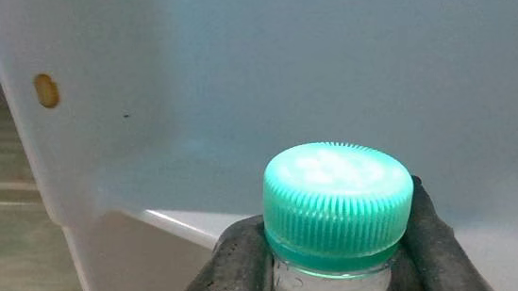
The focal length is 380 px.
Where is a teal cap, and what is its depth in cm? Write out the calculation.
Pixel: (338, 197)
Edge pixels: (264, 207), (409, 207)
Apparent size = 409 - 264 = 145 px
Real size: about 2.9 cm
Distance = focal length * real size / apparent size = 380 * 2.9 / 145 = 7.6 cm
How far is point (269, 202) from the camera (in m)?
0.077
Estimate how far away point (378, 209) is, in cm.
6.9
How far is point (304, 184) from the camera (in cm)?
7.3
